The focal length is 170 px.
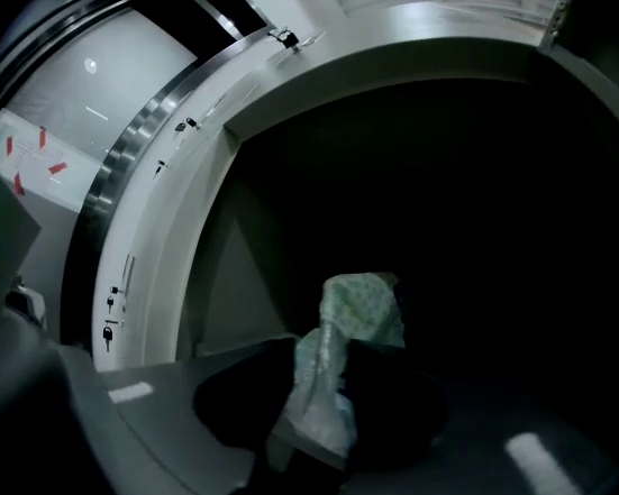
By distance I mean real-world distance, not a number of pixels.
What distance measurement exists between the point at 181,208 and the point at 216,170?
46 millimetres

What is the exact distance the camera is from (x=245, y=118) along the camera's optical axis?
13.4 cm

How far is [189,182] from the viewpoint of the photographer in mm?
129

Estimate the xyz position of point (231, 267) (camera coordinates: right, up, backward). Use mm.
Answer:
(-81, -20, -169)

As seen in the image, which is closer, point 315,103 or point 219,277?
point 315,103

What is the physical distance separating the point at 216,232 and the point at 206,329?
9.3cm

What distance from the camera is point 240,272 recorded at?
0.583 ft

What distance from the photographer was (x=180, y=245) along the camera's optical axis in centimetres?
12.0

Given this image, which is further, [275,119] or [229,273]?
[229,273]

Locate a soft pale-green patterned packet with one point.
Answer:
[357,304]

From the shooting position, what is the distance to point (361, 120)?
11.1cm

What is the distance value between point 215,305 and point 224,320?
18mm

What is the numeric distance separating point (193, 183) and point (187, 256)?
0.062m

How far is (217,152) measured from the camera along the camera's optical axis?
5.51 inches

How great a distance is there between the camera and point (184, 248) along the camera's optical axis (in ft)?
0.400

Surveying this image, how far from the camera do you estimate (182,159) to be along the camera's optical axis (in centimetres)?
22.3

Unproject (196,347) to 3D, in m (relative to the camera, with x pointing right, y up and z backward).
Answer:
(-0.104, -0.087, -0.124)

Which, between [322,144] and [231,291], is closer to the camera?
[322,144]
